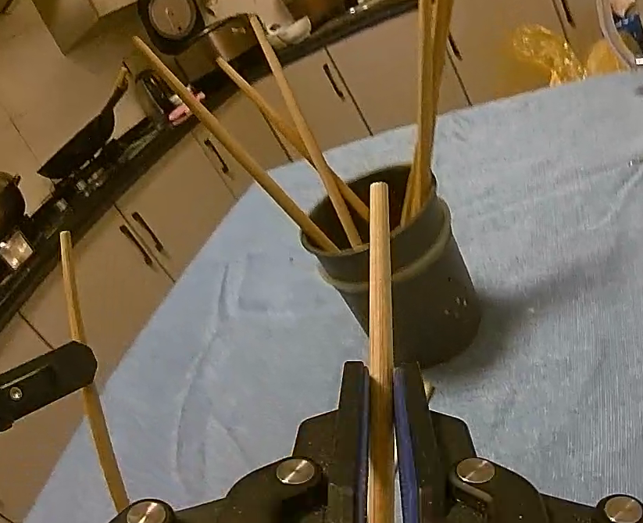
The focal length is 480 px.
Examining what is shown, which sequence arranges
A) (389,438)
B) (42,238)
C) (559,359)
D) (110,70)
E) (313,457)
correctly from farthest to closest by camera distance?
(110,70) → (42,238) → (559,359) → (389,438) → (313,457)

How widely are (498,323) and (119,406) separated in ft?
1.150

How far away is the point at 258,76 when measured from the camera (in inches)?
63.25

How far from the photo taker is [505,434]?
21.8cm

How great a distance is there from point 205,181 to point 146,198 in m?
0.240

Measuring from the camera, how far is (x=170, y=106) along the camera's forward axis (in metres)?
1.774

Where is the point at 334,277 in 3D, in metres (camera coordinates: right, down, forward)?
(0.007, 0.009, 0.258)

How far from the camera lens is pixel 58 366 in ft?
0.531

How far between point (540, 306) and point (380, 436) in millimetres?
199

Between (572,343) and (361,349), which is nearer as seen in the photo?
(572,343)

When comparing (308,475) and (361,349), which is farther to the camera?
(361,349)

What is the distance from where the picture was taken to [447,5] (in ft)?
0.700

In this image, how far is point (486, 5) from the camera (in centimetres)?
118.3

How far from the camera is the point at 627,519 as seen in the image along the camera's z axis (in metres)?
0.058

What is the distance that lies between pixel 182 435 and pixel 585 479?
0.933 ft

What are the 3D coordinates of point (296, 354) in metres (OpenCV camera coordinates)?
(-0.019, 0.069, 0.354)

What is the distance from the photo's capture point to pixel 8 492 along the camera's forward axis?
30.48 inches

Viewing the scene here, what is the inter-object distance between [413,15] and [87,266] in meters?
1.143

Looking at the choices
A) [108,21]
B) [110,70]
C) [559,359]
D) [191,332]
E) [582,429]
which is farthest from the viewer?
[110,70]

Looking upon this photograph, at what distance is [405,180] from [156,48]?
1844 mm

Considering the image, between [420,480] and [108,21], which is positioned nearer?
[420,480]

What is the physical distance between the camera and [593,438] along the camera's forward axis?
188 millimetres

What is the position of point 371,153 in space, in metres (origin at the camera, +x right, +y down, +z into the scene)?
(0.061, -0.133, 0.581)
